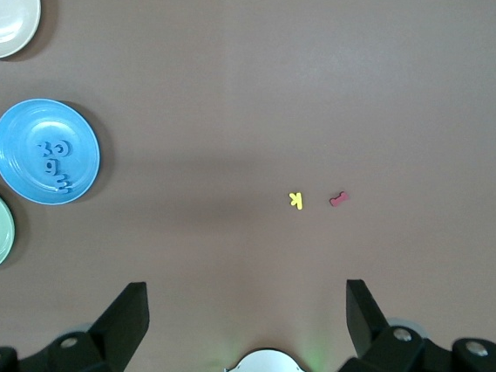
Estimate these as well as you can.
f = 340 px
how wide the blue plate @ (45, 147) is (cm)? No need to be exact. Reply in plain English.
The blue plate @ (45, 147) is roughly 20 cm across.

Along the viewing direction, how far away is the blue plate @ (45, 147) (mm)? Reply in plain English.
The range from the camera to the blue plate @ (45, 147) is 631 mm.

